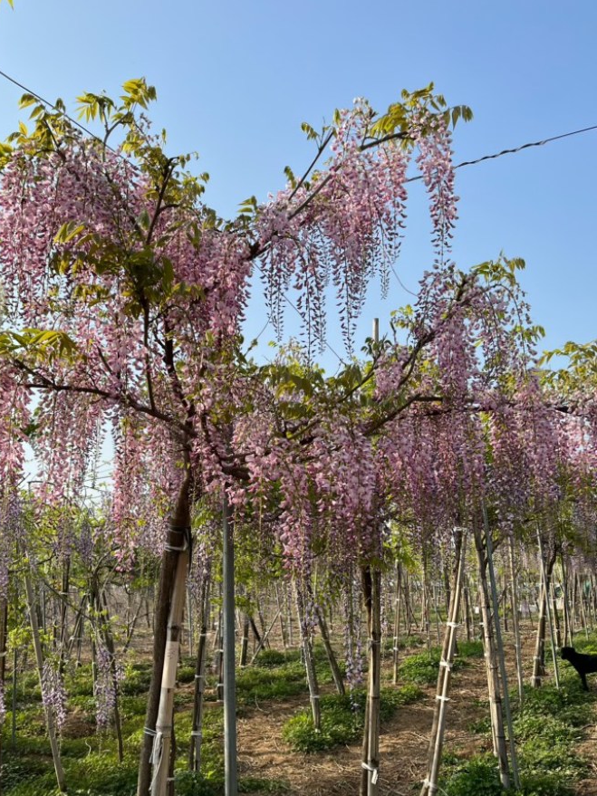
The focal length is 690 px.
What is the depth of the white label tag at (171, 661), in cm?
295.5
